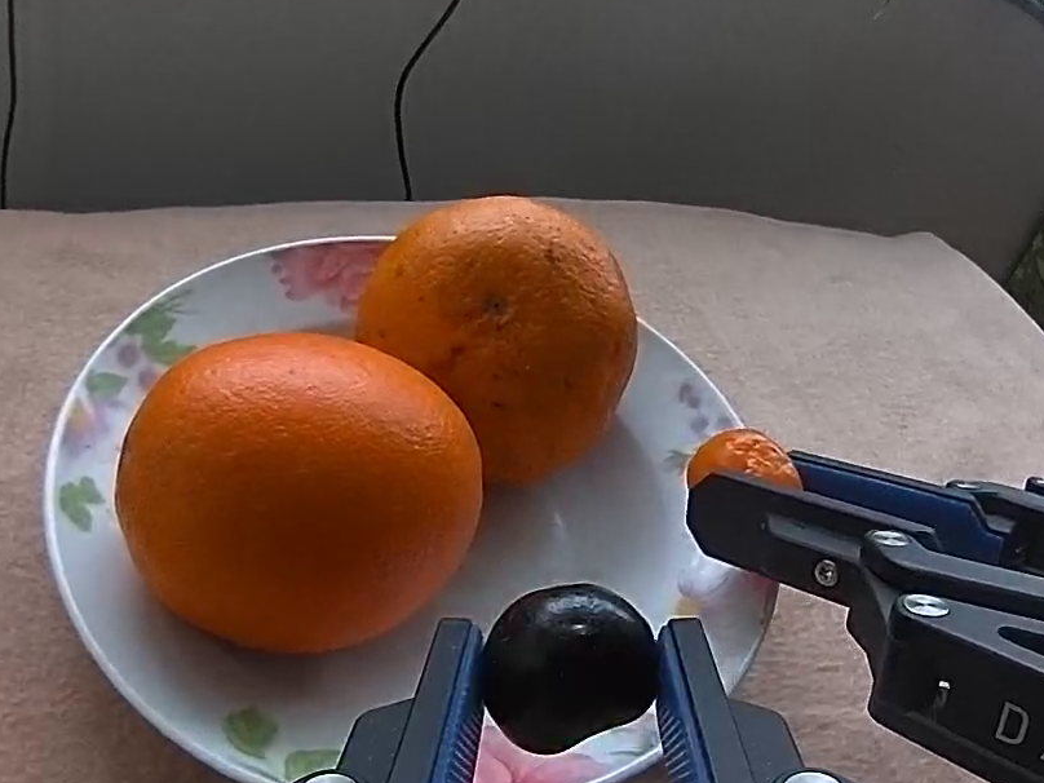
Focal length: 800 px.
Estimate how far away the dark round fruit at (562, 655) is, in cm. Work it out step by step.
Physical span ~ 2.3 cm
Edges: (534, 590), (597, 735)
Apparent span = sqrt((597 - 534)**2 + (735 - 590)**2) = 158 px
Depth = focal length * physical span / apparent span = 800 * 2.3 / 158 = 11.6 cm
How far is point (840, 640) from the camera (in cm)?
21.4
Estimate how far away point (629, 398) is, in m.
0.233
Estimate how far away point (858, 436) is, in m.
0.290
